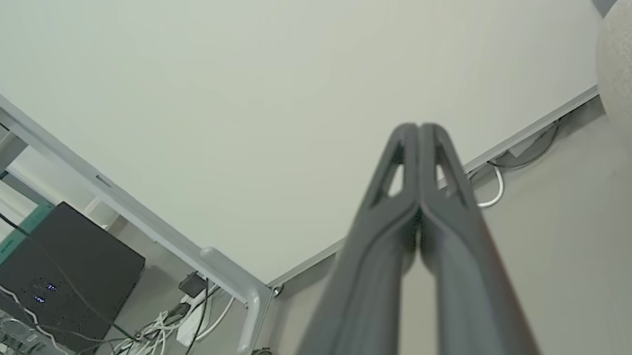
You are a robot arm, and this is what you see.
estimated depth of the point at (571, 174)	738 millimeters
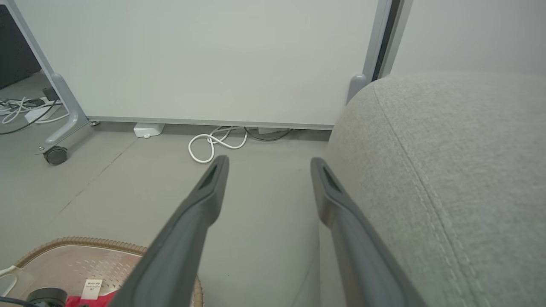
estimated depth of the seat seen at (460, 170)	128 millimeters
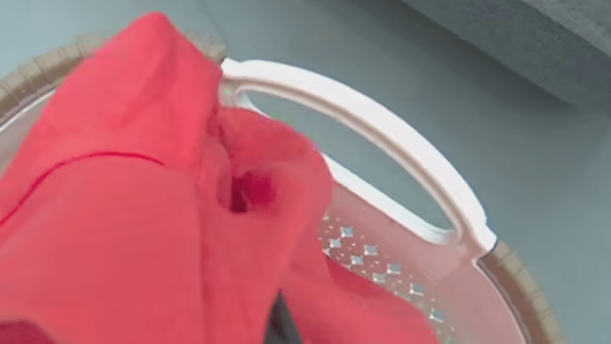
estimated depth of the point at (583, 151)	408 millimeters
